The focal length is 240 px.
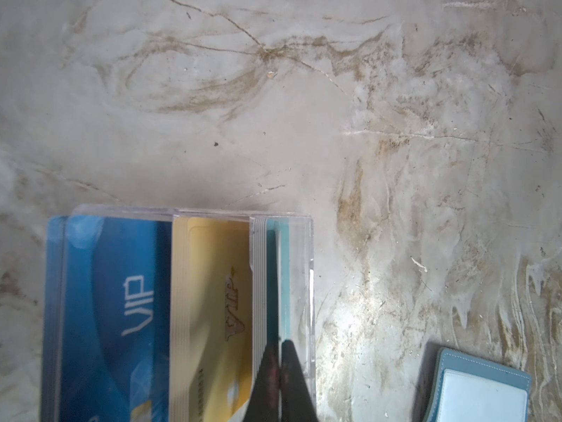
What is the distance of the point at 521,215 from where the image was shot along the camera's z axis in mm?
227

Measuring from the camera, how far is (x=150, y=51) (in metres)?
0.157

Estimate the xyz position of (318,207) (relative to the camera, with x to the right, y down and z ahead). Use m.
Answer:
(0.027, -0.002, 0.176)

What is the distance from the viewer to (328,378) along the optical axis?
0.167 metres

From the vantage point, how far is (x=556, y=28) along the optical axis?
0.856 ft

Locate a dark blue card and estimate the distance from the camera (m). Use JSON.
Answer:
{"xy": [109, 292], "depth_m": 0.085}

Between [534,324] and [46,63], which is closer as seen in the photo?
[46,63]

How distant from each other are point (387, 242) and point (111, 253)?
179 millimetres

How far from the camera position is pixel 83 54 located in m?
0.147

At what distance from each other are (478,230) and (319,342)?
17.1 centimetres

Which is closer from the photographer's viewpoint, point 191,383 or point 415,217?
point 191,383

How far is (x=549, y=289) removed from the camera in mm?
229

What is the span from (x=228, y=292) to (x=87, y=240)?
59 millimetres

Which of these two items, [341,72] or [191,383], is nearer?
[191,383]

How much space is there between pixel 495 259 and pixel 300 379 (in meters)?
0.236

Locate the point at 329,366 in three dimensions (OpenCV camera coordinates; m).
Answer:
(0.035, 0.105, 0.168)

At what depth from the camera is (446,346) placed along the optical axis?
195 millimetres

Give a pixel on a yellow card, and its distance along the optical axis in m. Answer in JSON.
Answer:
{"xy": [209, 284], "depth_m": 0.103}

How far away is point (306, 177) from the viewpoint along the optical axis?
176 mm
